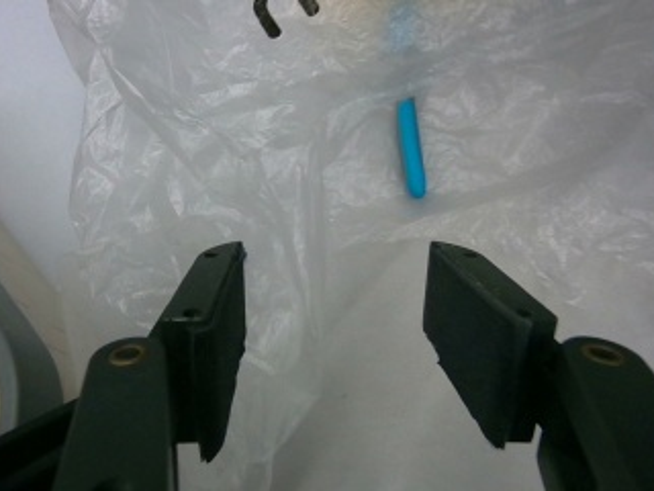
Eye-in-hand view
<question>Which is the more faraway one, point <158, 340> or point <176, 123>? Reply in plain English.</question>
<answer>It would be point <176, 123>.</answer>
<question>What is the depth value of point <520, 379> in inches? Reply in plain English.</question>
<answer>2.9 in.</answer>
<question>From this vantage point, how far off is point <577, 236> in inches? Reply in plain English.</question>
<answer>It's roughly 7.2 in from the lens.</answer>
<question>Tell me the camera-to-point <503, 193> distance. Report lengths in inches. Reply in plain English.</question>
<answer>About 7.6 in.</answer>
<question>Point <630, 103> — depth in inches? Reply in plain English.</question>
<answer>It's 8.1 in away.</answer>
